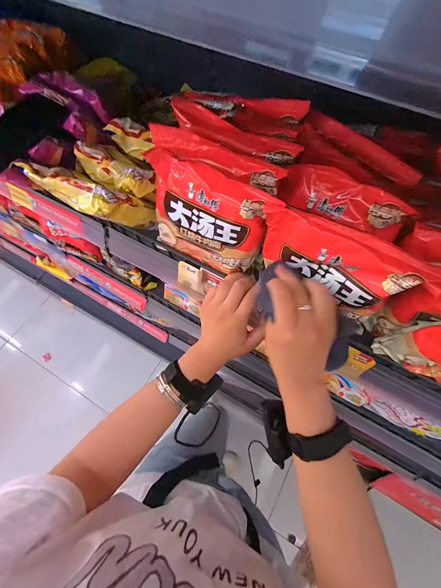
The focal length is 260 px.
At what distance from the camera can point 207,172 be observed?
27.1 cm

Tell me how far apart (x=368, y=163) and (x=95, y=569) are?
1.514 feet

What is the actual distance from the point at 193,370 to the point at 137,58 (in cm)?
70.9

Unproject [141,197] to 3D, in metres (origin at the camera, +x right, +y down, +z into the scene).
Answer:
(-0.110, -0.135, 0.371)

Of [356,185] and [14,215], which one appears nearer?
[356,185]

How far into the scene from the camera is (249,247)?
1.051 feet

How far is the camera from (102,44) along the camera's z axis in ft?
1.86

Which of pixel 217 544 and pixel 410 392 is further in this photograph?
pixel 410 392

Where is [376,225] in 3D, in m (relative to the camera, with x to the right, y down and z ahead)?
(0.157, -0.069, 0.266)

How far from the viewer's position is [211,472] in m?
0.62

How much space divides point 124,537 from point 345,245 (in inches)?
13.68

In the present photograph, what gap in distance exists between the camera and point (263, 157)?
30.2cm

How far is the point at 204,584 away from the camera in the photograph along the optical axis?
0.24 metres

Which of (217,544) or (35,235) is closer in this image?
(217,544)

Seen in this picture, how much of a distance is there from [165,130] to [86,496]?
0.45m

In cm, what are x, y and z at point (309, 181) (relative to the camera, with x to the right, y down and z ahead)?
(9.8, -12.4, 29.3)

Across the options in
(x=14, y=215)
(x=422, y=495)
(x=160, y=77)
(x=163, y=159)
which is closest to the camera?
(x=163, y=159)

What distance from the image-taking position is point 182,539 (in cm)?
27.0

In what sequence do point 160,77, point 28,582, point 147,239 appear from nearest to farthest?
point 28,582 → point 147,239 → point 160,77

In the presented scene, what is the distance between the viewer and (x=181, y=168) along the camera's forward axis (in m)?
0.29

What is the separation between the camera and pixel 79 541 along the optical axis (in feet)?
0.81

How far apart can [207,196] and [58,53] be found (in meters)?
0.54

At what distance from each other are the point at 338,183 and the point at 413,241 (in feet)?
0.31
